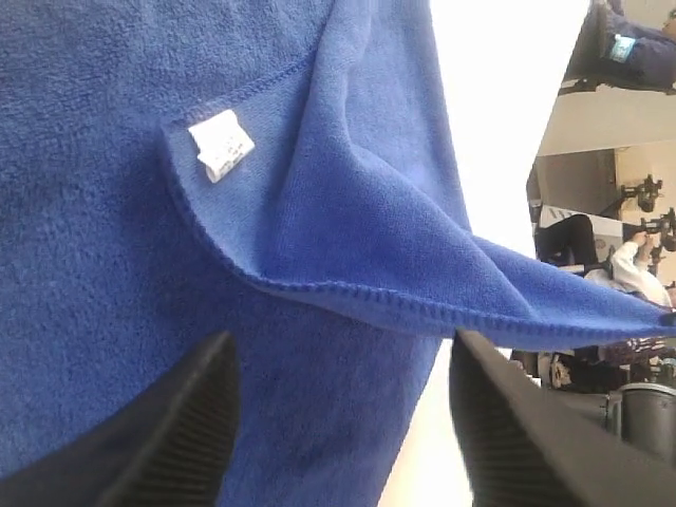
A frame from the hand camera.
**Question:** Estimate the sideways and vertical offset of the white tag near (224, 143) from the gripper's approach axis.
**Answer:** 42 millimetres left / 35 millimetres up

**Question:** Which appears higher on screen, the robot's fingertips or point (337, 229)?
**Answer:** point (337, 229)

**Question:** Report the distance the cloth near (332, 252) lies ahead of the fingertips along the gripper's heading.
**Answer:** 88 millimetres

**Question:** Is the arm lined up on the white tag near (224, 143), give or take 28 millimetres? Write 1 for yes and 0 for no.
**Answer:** 0

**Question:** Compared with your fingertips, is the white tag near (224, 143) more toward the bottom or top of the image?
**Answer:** top

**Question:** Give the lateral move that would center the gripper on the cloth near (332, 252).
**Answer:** 3 millimetres left

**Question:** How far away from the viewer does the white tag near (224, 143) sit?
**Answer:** 188 millimetres

